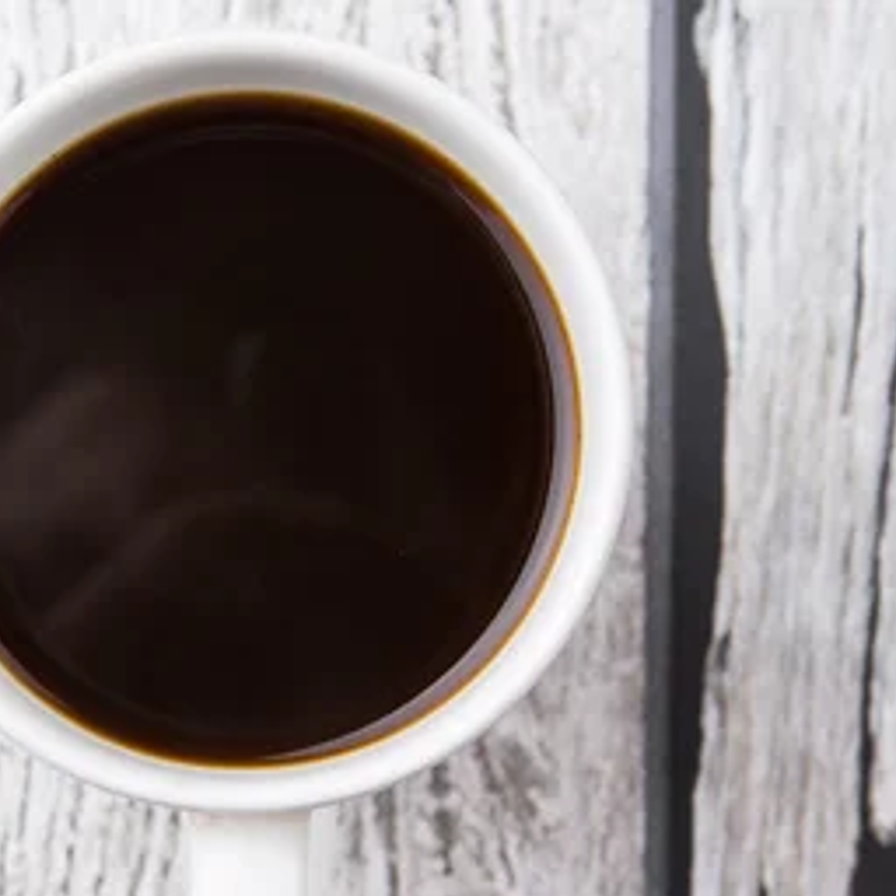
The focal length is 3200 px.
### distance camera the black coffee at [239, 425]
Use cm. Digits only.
39.4

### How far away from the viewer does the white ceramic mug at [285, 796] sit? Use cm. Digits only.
36.1

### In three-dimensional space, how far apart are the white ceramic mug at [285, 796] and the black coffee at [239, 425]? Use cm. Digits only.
5.4

